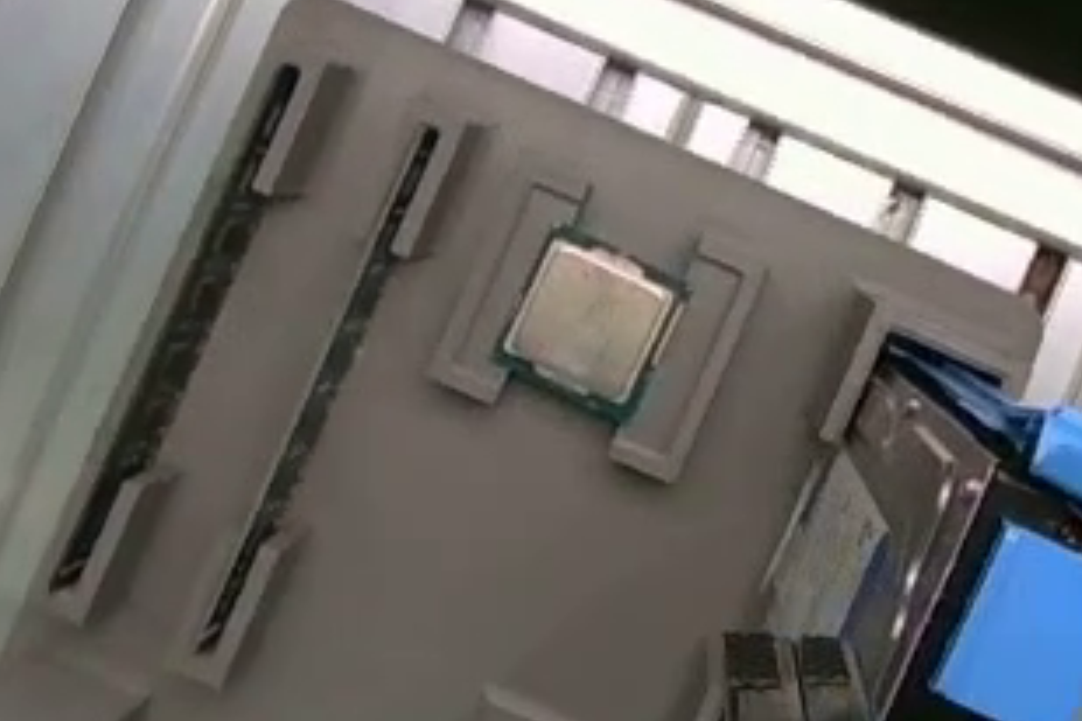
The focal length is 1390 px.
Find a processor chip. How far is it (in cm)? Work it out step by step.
Pixel: (593, 320)
Opposite edges: (557, 389), (623, 258)
Size in pixels = √((623 − 557)² + (389 − 258)²) = 147 px
Actual size ≈ 3.5 cm
Distance from the camera = focal length × actual size / size in pixels = 1390 × 3.5 / 147 = 33.1 cm
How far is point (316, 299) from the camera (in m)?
0.346
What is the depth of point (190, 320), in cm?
33.2
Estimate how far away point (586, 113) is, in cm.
34.7
